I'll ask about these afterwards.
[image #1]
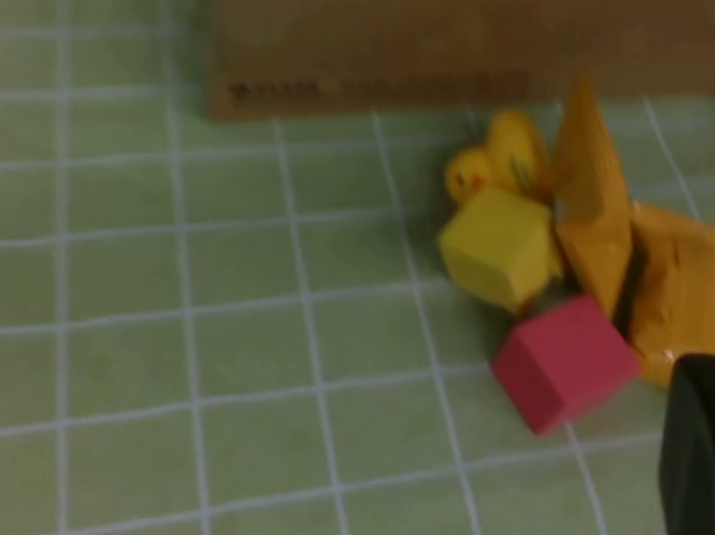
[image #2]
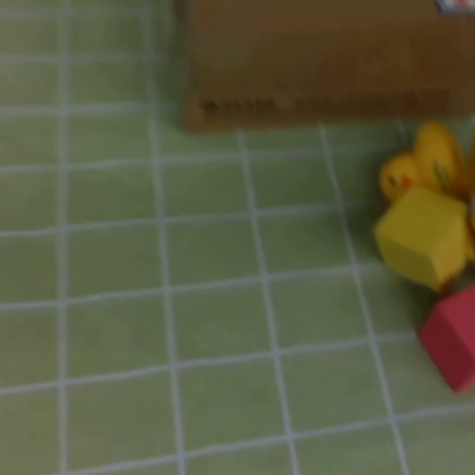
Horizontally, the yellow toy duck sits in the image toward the right.
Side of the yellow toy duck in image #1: right.
